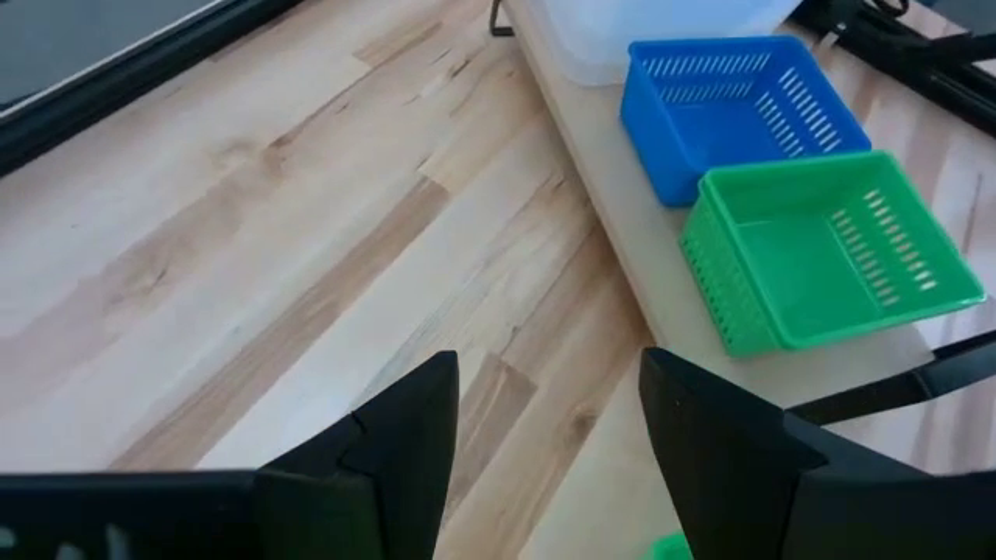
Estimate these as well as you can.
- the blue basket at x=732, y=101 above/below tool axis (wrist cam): 0.057 metres up
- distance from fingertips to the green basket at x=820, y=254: 0.340 metres
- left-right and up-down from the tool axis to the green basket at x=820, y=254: 0.221 metres to the right; 0.048 metres down
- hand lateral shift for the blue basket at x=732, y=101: 0.169 metres to the right
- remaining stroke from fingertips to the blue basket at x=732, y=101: 0.324 metres
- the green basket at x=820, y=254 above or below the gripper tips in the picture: above
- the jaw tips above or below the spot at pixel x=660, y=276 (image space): below
